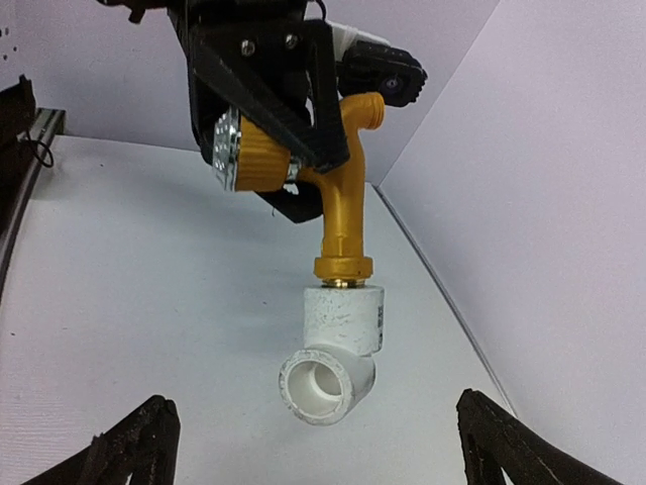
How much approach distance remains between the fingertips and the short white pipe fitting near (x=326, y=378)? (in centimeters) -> 3.7 cm.
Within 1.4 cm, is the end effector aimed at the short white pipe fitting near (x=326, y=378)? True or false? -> False.
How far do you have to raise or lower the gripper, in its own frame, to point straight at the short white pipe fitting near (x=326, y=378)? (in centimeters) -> Down by 2.4 cm.
